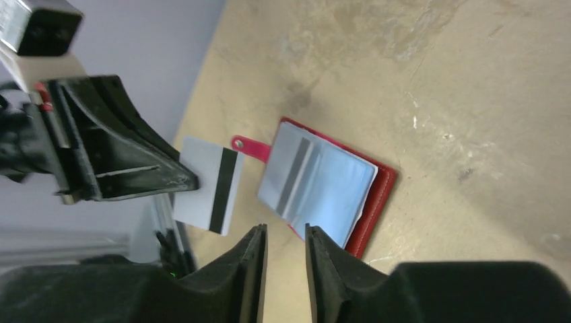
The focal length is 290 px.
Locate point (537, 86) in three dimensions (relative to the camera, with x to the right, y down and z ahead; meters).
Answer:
(0.142, -0.045, 0.166)

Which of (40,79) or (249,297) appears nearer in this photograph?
(249,297)

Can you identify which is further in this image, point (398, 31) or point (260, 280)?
point (398, 31)

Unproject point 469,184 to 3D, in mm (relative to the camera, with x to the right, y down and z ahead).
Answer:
(115, 12, 187)

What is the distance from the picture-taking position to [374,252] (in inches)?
9.27

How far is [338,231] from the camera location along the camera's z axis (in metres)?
0.252

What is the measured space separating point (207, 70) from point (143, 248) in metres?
0.458

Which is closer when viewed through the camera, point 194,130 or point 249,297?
point 249,297

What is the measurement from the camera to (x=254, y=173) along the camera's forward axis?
37.8cm

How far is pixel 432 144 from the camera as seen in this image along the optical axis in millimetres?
208

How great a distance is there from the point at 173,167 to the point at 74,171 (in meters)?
0.079

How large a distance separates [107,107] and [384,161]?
0.763 feet

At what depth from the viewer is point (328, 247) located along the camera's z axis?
0.104 meters

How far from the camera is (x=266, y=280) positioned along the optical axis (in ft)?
1.103

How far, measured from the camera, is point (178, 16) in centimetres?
49.9

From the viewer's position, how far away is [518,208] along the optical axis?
0.167 metres

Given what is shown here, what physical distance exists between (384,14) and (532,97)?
5.37 inches

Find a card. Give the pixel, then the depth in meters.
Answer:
(207, 182), 0.251 meters
